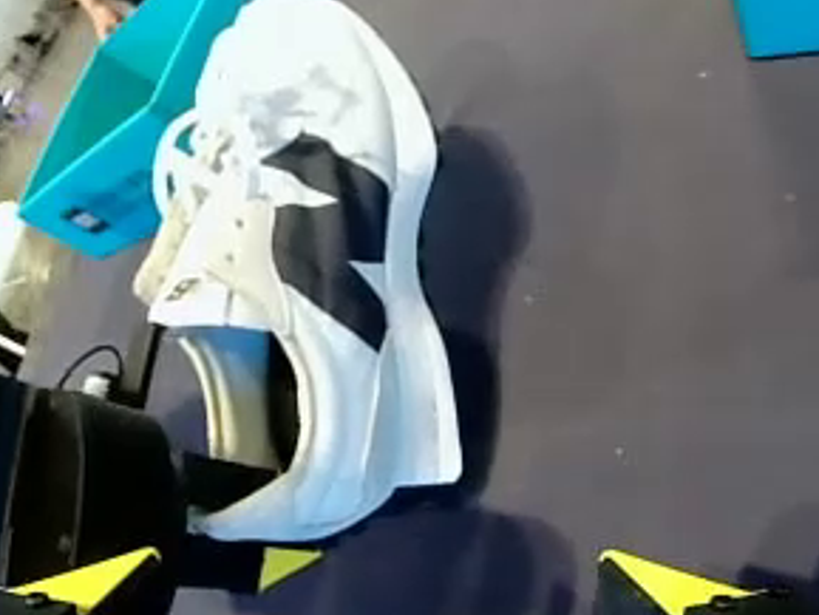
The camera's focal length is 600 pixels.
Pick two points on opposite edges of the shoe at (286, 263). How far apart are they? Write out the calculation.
Physical span: about 12.7 cm
Edge pixels: (139, 276), (415, 253)
Apparent span = sqrt((415 - 139)^2 + (276 - 253)^2) = 277 px
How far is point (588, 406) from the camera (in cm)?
27.9
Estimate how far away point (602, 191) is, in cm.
31.3
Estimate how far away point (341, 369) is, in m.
0.237
